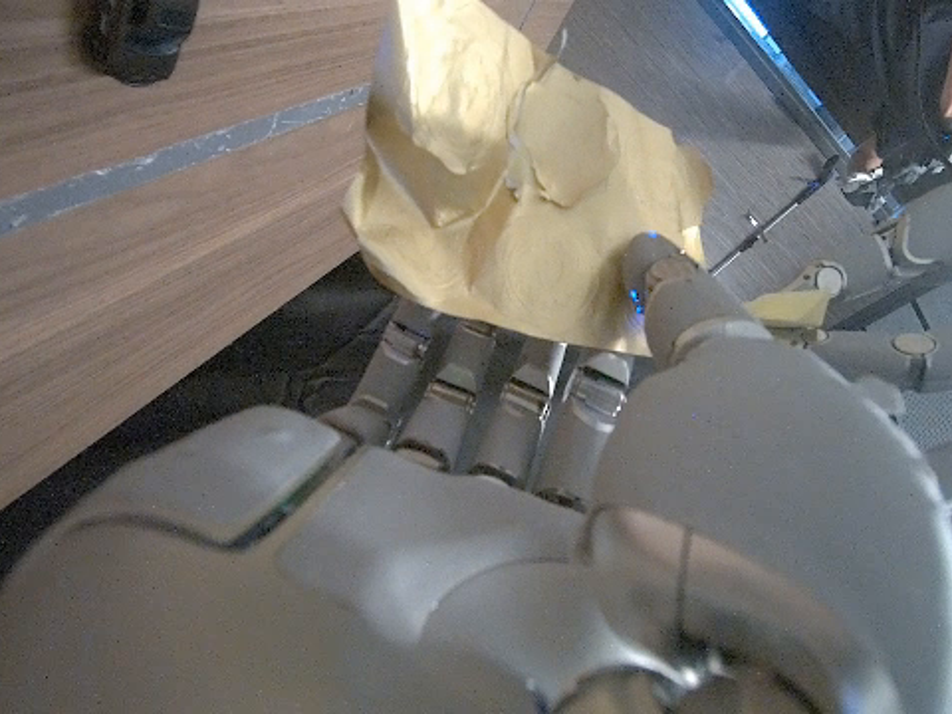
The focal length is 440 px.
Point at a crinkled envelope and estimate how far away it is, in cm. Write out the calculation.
Position in the image: (522, 171)
Endpoints: (368, 132), (699, 219)
Size in pixels = √((699 − 368)² + (219 − 132)²) = 342 px
Real size ≈ 10.1 cm
Depth = focal length × real size / size in pixels = 440 × 10.1 / 342 = 13.0 cm
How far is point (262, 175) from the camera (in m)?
0.336
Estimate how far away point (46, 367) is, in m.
0.281
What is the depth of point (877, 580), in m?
0.048
